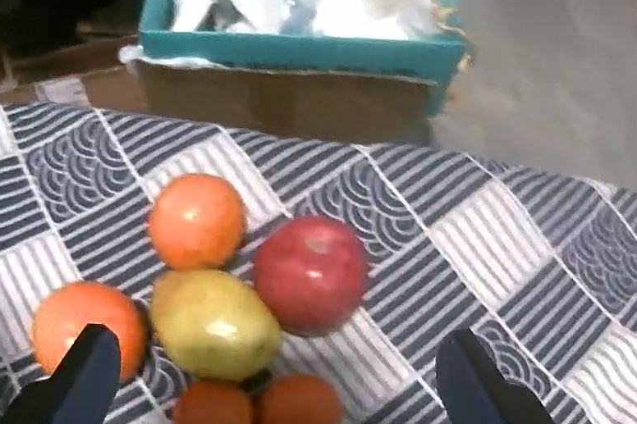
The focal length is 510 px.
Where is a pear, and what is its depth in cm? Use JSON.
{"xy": [215, 323], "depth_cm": 25.7}
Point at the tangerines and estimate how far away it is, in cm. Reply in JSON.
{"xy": [215, 419], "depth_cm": 25.1}
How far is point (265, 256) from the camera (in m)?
0.291
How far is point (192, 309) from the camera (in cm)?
26.1
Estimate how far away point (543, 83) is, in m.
1.025
